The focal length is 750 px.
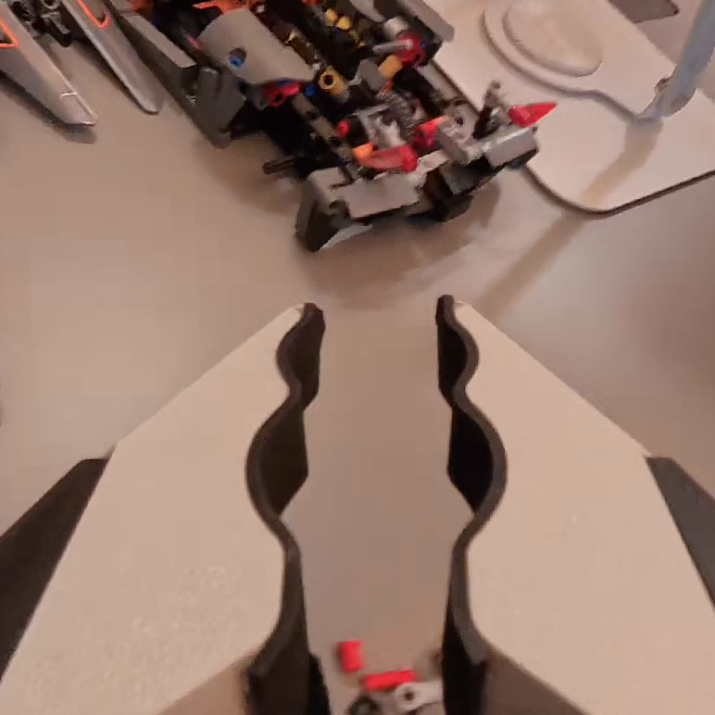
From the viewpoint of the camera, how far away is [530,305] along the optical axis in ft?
1.07

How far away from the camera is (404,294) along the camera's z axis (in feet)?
1.02

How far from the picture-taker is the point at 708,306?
0.36 m

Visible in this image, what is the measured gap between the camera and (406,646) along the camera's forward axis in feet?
0.75

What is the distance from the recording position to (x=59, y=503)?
87 millimetres

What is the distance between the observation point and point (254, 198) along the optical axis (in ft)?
1.04

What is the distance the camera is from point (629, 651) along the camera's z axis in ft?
0.23

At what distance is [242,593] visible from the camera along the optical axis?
0.247ft
